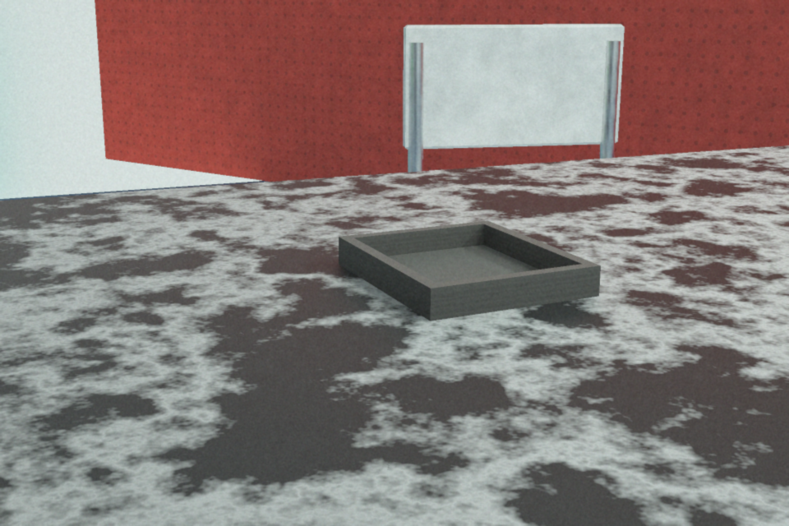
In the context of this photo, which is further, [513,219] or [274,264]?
[513,219]

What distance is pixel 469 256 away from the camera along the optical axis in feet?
1.75

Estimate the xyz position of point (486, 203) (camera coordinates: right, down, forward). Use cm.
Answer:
(5.9, -3.8, 67.8)

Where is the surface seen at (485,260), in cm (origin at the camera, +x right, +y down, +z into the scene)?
(4.6, -0.1, 52.7)

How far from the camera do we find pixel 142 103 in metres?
5.37

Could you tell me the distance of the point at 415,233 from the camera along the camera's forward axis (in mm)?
540

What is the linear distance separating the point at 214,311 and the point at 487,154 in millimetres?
3903

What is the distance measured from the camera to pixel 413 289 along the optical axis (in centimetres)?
45.5

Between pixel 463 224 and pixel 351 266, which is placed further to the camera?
pixel 463 224

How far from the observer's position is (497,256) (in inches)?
21.07

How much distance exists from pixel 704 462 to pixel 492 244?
0.25 m

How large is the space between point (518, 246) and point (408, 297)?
0.296 feet

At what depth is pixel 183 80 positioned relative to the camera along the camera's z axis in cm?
517.2

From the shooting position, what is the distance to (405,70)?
1919 mm

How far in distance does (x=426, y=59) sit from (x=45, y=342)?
1.57 meters

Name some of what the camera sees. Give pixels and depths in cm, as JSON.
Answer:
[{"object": "tray", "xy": [467, 261], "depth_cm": 52.6}]

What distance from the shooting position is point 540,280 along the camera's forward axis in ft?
1.52
